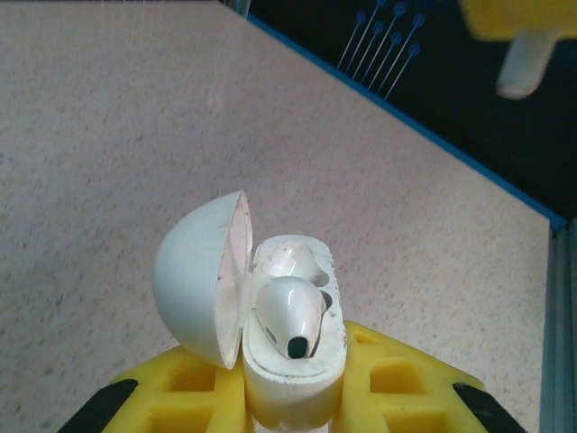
Give me the width of the charging case at (209, 279), please. Use meters. Round it. Tell me briefly.
The width across the charging case at (209, 279) works out to 0.04 metres.
Could you estimate how far the charging case at (209, 279) is from the camera in meters? Round it. Tell me briefly.
The camera is separated from the charging case at (209, 279) by 0.06 metres.
